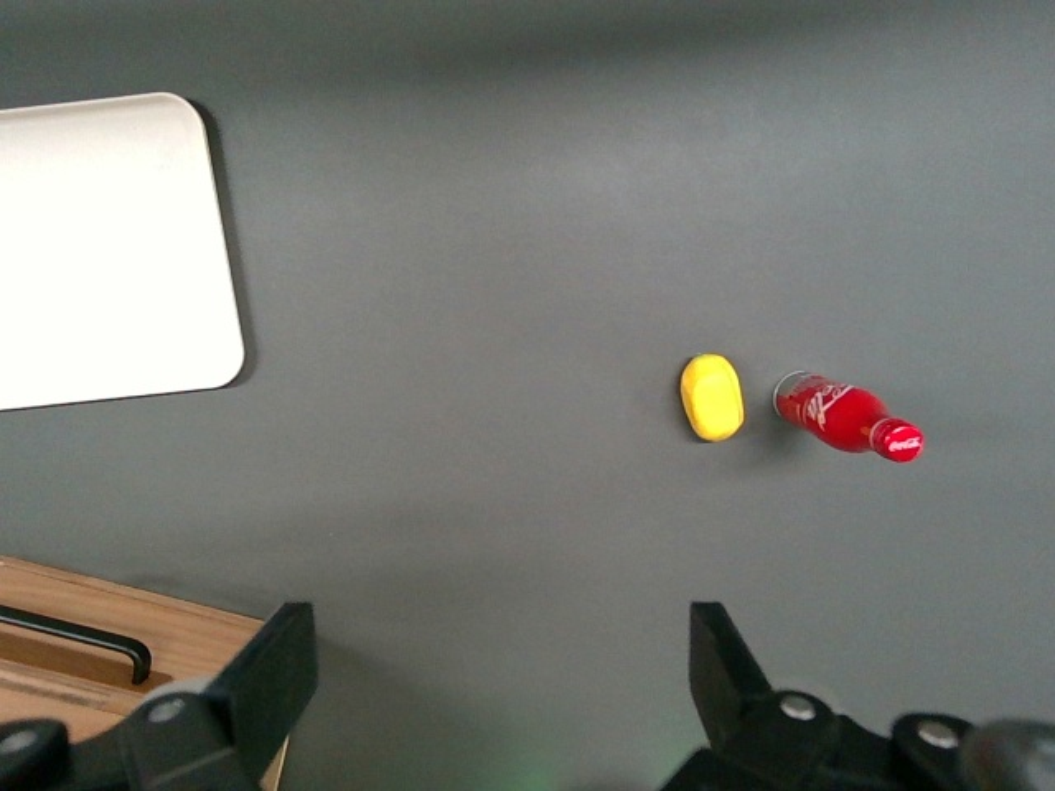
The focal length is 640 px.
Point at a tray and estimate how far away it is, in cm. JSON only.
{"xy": [107, 248], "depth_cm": 58.0}
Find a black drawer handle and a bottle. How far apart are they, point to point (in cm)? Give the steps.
Black drawer handle: pixel (79, 633), depth ≈ 50.7 cm
Bottle: pixel (844, 417), depth ≈ 48.0 cm
Gap across the image ≈ 62.7 cm
Depth gap = 50.7 − 48.0 = 2.7 cm
Straight-line distance = √(gap across the image² + depth gap²) = √(62.7² + 2.7²) = 62.8 cm
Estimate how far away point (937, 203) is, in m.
0.58
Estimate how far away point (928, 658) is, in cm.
66.0
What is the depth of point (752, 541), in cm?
63.6
